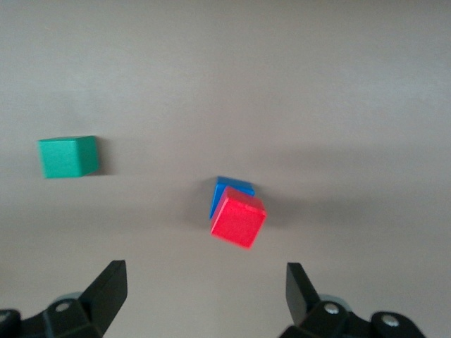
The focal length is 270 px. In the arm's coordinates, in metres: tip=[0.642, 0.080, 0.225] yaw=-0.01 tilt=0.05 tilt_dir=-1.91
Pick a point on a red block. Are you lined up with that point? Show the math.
Red block: pixel (240, 214)
Going straight down, the gripper lands at: (219, 197)
Error right in the picture ≈ 0.024 m
Error up in the picture ≈ -0.010 m
Picture right, in the arm's axes = (cos(yaw), sin(yaw)) = (cos(-0.01), sin(-0.01)) = (1.000, -0.010)
Picture up, in the arm's axes = (-sin(yaw), cos(yaw)) = (0.010, 1.000)
Move = error right × picture right + error up × picture up = 0.024 × (1.000, -0.010) + (-0.010) × (0.010, 1.000) = (0.024, -0.010) m
New position = tip + move = (0.642, 0.080) + (0.024, -0.010) = (0.666, 0.070) m
Length of the move = √(0.024² + (-0.010)²) = 0.026 m
Lined up (within 0.02 m)? 0.026 ≥ 0.02, so no
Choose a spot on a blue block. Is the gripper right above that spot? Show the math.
Blue block: pixel (244, 186)
Going straight down, the gripper lands at: (219, 197)
Error right in the picture ≈ 0.033 m
Error up in the picture ≈ 0.002 m
Picture right, in the arm's axes = (cos(yaw), sin(yaw)) = (cos(-0.01), sin(-0.01)) = (1.000, -0.010)
Picture up, in the arm's axes = (-sin(yaw), cos(yaw)) = (0.010, 1.000)
Move = error right × picture right + error up × picture up = 0.033 × (1.000, -0.010) + 0.002 × (0.010, 1.000) = (0.033, 0.002) m
New position = tip + move = (0.642, 0.080) + (0.033, 0.002) = (0.675, 0.082) m
Length of the move = √(0.033² + 0.002²) = 0.033 m
Lined up (within 0.02 m)? 0.033 ≥ 0.02, so no
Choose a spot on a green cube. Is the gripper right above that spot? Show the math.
Green cube: pixel (66, 156)
Going straight down, the gripper lands at: (219, 197)
Error right in the picture ≈ -0.189 m
Error up in the picture ≈ 0.048 m
Picture right, in the arm's axes = (cos(yaw), sin(yaw)) = (cos(-0.01), sin(-0.01)) = (1.000, -0.010)
Picture up, in the arm's axes = (-sin(yaw), cos(yaw)) = (0.010, 1.000)
Move = error right × picture right + error up × picture up = -0.189 × (1.000, -0.010) + 0.048 × (0.010, 1.000) = (-0.189, 0.050) m
New position = tip + move = (0.642, 0.080) + (-0.189, 0.050) = (0.453, 0.130) m
Length of the move = √((-0.189)² + 0.050²) = 0.196 m
Lined up (within 0.02 m)? 0.196 ≥ 0.02, so no
